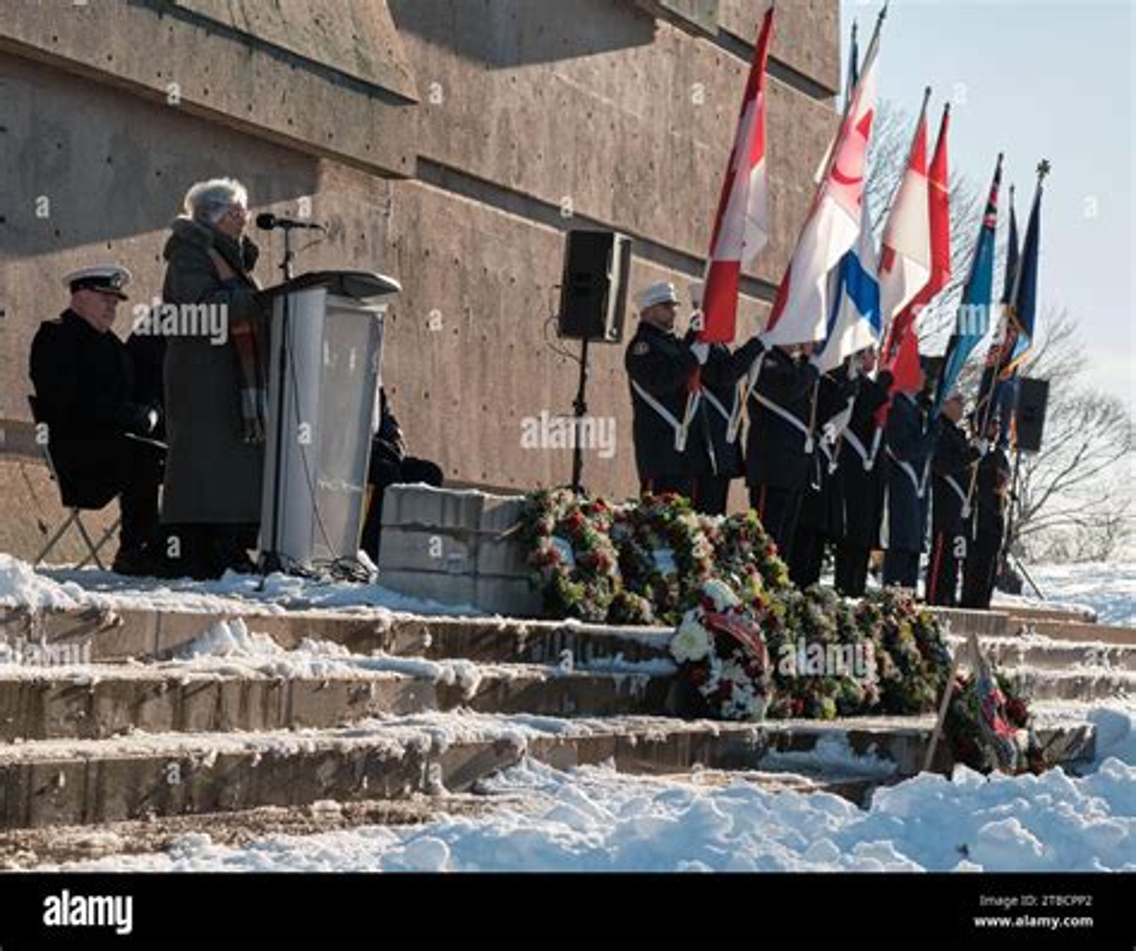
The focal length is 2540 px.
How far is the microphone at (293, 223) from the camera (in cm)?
1180.5
